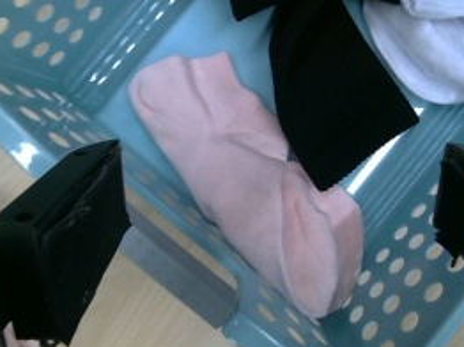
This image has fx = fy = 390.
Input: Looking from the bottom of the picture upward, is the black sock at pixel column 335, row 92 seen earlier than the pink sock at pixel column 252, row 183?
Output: no
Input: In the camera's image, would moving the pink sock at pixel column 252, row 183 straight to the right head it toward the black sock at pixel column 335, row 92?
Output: yes
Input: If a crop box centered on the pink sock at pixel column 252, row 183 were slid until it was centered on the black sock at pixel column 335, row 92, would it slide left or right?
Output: right
